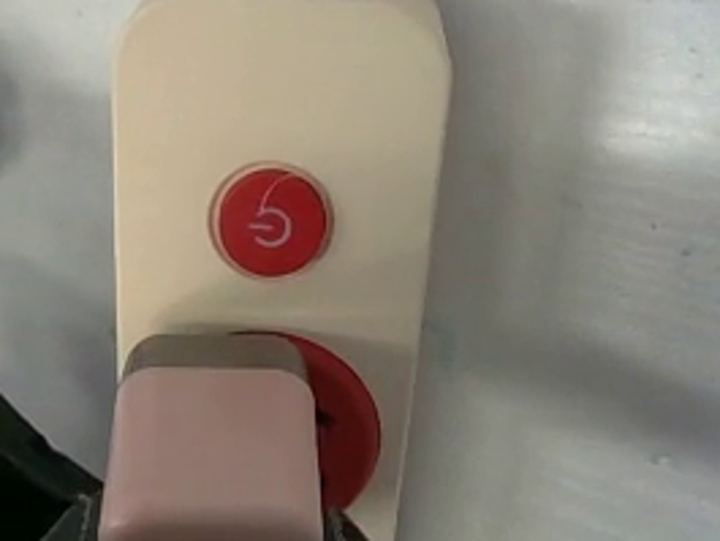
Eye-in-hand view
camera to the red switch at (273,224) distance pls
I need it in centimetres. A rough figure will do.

15 centimetres, roughly.

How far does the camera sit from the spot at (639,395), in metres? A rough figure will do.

About 0.18 metres from the camera.

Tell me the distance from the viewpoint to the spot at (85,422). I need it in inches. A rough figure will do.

About 10 inches.

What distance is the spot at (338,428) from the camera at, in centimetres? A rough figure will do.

That's 16 centimetres.

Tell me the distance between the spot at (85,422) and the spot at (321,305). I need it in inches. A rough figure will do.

roughly 5 inches

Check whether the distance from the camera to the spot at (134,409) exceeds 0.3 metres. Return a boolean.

False

